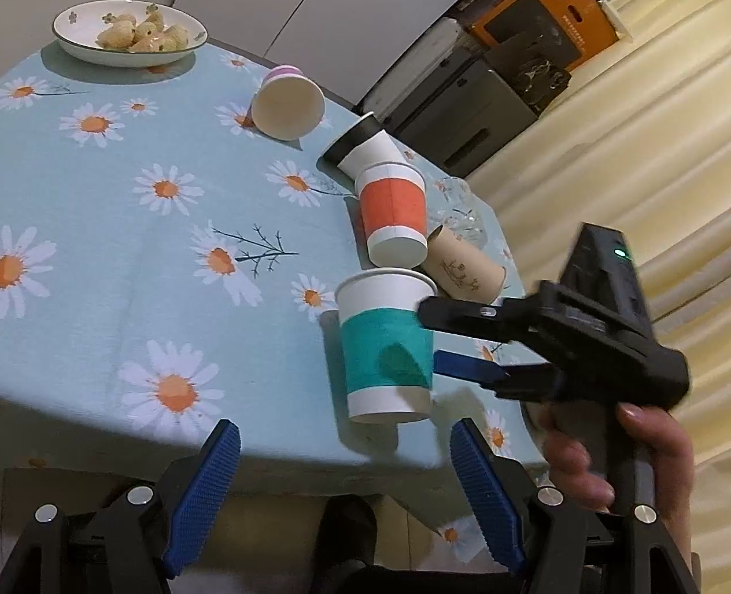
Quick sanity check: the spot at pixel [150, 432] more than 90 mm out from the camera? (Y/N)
Y
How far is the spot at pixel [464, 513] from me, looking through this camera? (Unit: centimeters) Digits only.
47.3
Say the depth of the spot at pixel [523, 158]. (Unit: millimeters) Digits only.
1175
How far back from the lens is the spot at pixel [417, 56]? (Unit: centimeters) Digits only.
129.7
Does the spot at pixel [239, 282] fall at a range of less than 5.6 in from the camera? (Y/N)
N
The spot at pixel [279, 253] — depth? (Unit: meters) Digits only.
0.274
